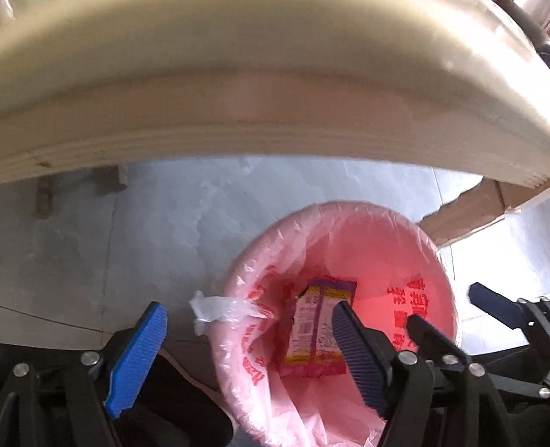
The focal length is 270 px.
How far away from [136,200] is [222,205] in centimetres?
18.7

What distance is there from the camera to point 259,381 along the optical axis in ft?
0.786

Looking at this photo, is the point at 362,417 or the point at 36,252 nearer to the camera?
the point at 362,417

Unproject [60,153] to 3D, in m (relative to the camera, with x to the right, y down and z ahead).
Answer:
(-0.124, -0.044, 0.113)

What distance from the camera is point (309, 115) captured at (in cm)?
11.9

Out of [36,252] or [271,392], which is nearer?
[271,392]

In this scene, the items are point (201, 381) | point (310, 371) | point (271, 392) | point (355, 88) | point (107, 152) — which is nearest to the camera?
point (355, 88)

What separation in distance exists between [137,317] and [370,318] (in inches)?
16.05

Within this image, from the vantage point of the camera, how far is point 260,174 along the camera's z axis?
0.552 metres

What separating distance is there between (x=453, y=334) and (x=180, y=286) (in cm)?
44.0

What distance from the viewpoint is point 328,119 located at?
12.4cm

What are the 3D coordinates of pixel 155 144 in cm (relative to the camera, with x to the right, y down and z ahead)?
(-6.5, -4.5, 13.2)

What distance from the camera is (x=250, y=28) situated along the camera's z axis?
64mm

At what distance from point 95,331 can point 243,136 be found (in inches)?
19.58

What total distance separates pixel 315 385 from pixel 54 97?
41.9 centimetres

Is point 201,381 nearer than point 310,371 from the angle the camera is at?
No

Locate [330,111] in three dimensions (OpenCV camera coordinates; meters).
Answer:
(0.026, -0.052, 0.113)

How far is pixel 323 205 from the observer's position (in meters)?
0.243

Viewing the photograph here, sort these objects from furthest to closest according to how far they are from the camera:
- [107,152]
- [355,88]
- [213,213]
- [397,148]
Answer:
[213,213] > [397,148] > [107,152] > [355,88]

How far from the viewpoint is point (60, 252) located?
435 millimetres

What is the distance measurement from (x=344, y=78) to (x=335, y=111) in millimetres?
28

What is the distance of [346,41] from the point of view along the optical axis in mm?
69

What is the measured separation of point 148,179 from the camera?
517 mm
